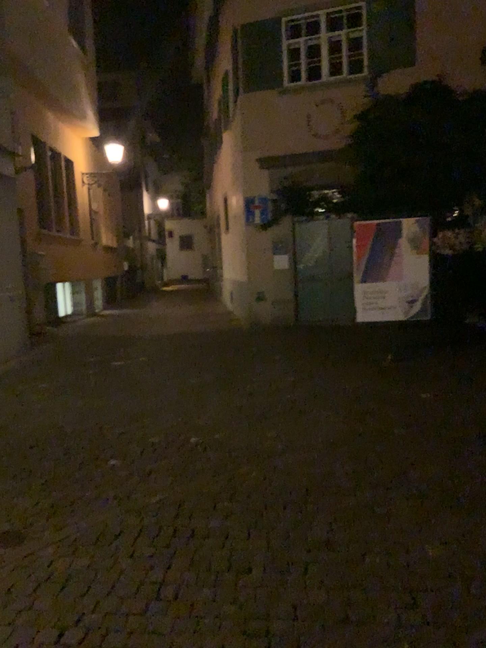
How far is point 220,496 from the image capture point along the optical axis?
3432 millimetres

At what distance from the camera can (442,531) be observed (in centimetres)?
302

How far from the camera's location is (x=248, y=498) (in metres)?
3.40

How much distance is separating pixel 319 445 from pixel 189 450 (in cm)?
103

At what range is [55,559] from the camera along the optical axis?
2730 millimetres

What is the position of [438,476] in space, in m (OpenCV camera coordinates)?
(1.35, 1.10, 3.76)

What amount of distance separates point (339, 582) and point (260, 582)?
0.37 metres

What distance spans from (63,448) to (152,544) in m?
1.66

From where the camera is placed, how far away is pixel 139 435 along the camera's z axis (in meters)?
4.55

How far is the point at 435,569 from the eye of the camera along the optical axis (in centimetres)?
266

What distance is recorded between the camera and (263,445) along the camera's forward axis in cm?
434

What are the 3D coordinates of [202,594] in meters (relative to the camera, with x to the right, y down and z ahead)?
(-0.18, 1.25, 2.44)

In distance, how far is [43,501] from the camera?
337 cm

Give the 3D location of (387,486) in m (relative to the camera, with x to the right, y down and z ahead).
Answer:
(0.96, 1.12, 3.59)

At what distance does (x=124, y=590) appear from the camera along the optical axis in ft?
8.14
